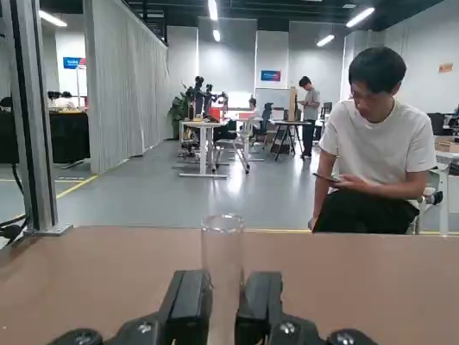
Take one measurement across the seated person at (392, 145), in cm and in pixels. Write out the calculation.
True span ≈ 45.5 cm
Edge pixels: (322, 136), (434, 151)
Span in the image = √((434 − 322)² + (151 − 136)²) = 113 px
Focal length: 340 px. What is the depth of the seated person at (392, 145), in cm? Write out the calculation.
Distance from the camera = focal length × true span ÷ span in the image = 340 × 45.5 ÷ 113 = 136.9 cm
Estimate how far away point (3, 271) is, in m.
0.462
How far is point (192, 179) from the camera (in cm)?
441.0
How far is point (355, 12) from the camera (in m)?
6.220
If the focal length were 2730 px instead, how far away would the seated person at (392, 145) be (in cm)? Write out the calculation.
Distance from the camera = focal length × true span ÷ span in the image = 2730 × 45.5 ÷ 113 = 1099.2 cm
